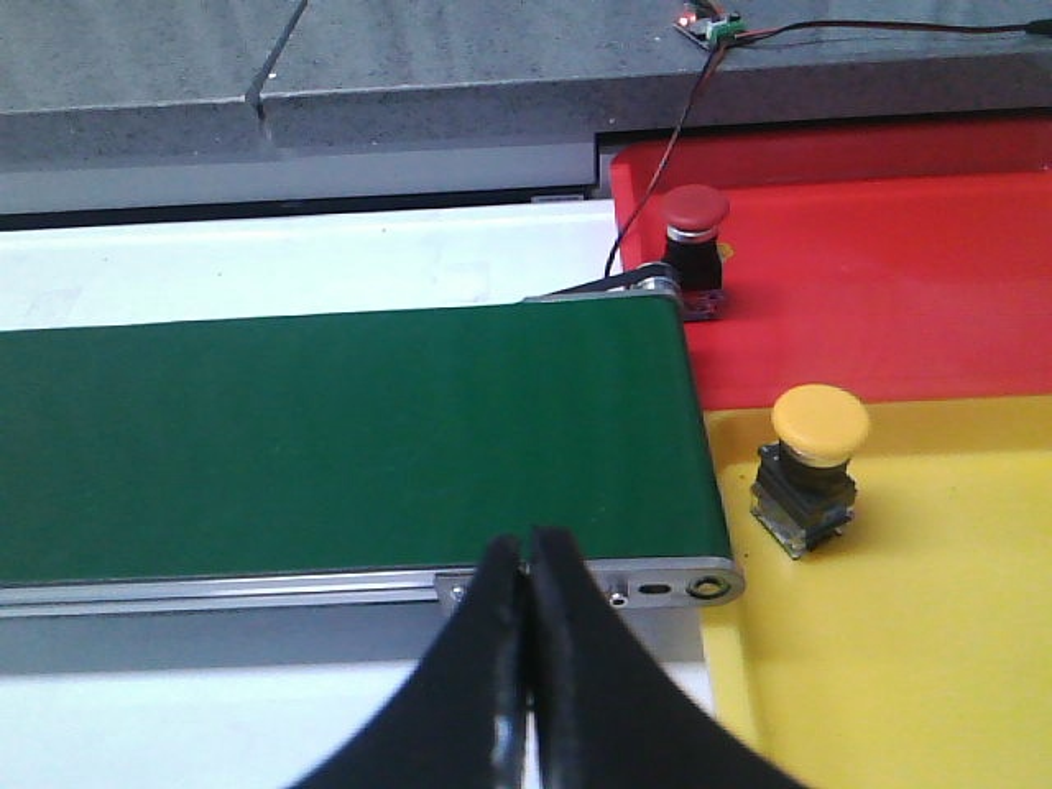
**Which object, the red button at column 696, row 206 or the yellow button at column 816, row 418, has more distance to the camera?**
red button

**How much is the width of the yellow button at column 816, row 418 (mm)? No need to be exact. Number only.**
35

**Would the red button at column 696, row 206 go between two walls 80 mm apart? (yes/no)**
Yes

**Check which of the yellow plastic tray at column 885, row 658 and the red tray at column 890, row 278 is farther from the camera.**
red tray

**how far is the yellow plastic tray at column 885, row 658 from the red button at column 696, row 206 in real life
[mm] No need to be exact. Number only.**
238

